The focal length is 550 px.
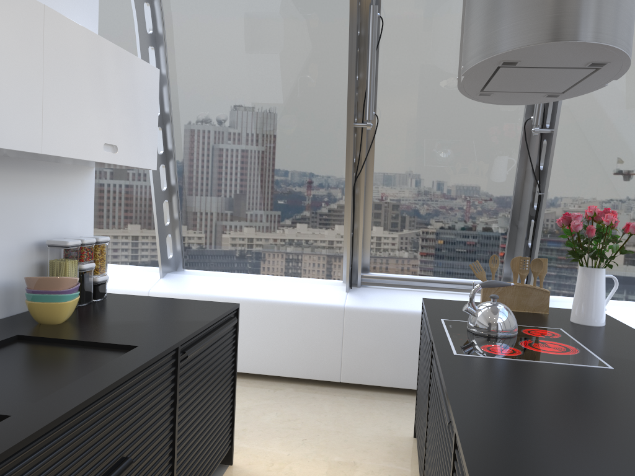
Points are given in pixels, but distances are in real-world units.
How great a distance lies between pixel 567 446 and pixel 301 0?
3.45 metres

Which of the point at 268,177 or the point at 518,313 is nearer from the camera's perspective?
the point at 518,313

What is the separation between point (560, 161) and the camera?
3997 mm

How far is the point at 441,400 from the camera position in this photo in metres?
1.83

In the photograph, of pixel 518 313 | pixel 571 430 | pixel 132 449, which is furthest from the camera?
pixel 518 313

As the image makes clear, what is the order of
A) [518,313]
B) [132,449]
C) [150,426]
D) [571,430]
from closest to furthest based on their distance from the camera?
[571,430]
[132,449]
[150,426]
[518,313]

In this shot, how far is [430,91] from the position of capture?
3973 mm

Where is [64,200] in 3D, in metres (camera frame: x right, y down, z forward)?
(-1.22, -0.18, 2.66)

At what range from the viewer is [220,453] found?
2687 mm

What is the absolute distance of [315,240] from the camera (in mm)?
4512

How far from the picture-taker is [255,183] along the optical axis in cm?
442

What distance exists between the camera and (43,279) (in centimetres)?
214

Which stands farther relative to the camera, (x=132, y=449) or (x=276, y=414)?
(x=276, y=414)

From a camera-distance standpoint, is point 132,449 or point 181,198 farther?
point 181,198

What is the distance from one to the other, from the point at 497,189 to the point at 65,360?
3.28 m

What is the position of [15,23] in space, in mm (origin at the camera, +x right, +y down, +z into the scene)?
(-970, -691, 1767)

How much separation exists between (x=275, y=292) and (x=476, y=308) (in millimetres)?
2085

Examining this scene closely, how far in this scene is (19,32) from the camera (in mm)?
1787

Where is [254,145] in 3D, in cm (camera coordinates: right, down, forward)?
(-49, -73, 432)

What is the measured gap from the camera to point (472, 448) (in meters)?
1.27

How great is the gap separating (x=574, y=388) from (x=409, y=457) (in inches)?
61.5

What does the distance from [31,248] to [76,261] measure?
19 centimetres

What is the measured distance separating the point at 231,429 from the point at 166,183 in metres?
2.29
